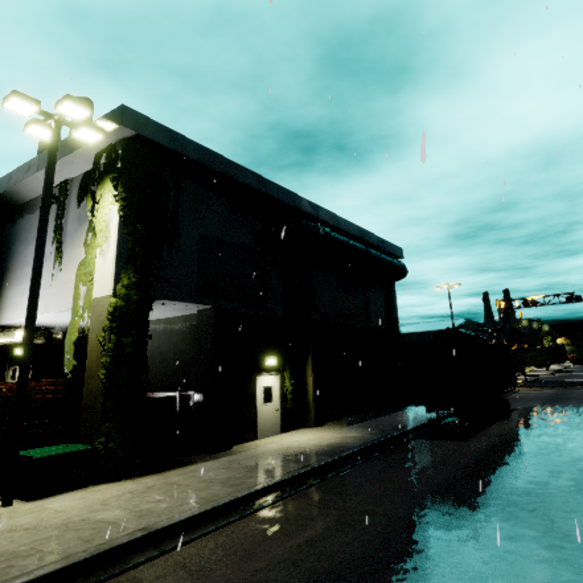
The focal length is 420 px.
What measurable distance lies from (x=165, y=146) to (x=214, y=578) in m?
11.9

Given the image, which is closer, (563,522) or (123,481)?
(563,522)

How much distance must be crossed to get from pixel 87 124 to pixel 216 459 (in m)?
10.9

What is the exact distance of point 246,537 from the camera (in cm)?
818

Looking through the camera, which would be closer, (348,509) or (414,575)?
(414,575)

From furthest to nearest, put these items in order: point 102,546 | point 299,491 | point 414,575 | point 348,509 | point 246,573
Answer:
point 299,491 → point 348,509 → point 102,546 → point 246,573 → point 414,575

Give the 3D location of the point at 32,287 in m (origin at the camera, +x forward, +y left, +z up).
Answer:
(11.19, 6.43, 0.18)

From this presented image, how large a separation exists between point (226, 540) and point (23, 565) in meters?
3.05

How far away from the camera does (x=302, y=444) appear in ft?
51.4

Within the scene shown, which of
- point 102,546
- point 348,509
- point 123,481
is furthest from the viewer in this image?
point 123,481

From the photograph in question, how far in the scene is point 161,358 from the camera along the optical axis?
18.0 meters

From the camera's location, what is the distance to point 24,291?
17.1 meters

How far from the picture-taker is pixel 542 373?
206 feet

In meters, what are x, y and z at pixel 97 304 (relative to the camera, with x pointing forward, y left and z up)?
(12.96, 5.62, -0.29)

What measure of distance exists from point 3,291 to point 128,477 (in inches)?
417

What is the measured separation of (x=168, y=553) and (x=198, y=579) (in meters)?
1.30

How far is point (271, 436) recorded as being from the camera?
18.0 metres

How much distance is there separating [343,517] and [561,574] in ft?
13.0

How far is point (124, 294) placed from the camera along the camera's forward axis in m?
12.9

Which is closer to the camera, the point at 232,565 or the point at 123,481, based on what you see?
the point at 232,565

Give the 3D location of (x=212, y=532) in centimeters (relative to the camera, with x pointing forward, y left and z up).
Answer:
(854, 143, -443)

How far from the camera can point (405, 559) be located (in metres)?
6.73

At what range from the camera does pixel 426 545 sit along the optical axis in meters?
7.17
